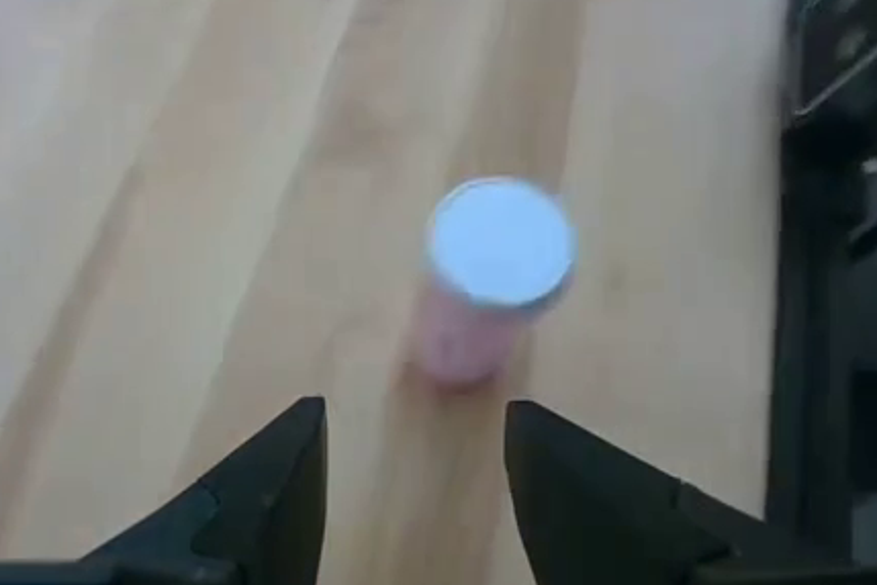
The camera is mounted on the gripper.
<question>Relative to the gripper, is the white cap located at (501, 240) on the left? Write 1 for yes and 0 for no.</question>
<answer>0</answer>
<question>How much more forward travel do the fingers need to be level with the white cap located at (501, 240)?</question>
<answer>About 26 mm.</answer>
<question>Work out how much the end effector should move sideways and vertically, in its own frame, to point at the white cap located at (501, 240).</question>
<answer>Right by 17 mm; up by 25 mm.</answer>
